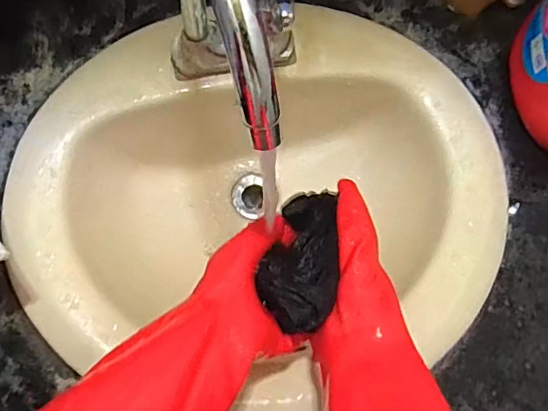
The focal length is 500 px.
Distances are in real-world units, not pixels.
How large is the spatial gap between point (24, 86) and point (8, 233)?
0.16 meters

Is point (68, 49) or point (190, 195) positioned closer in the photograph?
point (68, 49)

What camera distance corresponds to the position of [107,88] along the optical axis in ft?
1.71

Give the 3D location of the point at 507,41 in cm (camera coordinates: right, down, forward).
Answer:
(27.5, -19.6, 59.4)

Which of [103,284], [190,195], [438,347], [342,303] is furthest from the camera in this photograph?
[190,195]

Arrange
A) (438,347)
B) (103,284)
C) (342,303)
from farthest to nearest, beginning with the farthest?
(103,284)
(438,347)
(342,303)

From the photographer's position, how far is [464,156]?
53.3cm

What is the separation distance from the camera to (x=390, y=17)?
0.59 m

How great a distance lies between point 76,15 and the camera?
55.2cm

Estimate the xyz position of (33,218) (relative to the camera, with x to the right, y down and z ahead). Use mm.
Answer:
(-234, 11, 483)

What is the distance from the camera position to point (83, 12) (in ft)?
1.82

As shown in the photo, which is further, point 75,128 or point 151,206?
point 151,206

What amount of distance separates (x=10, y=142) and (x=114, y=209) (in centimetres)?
12.9

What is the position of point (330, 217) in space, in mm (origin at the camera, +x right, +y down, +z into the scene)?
(47, 8, 433)

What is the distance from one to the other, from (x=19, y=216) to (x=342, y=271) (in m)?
0.31

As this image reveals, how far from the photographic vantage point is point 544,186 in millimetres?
551

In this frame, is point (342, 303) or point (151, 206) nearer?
point (342, 303)

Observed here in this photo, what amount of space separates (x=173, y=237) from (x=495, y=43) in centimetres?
44.9

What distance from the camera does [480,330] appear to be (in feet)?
1.66

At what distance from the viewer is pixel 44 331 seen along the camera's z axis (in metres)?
0.46

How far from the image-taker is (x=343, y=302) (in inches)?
15.98

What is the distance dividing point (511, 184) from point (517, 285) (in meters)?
0.10

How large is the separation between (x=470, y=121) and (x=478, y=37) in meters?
0.12
